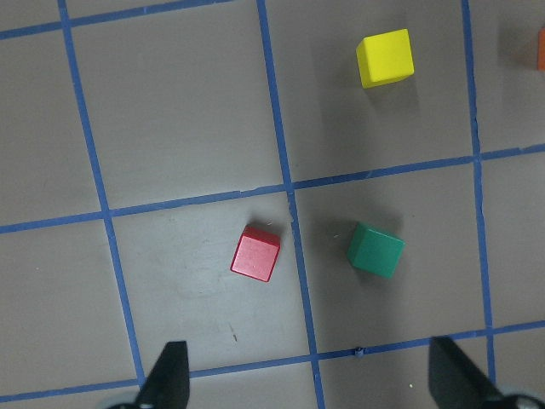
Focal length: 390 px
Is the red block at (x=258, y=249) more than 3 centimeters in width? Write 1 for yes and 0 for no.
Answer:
1
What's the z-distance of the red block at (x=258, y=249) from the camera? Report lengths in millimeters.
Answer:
I'd say 469 millimeters.
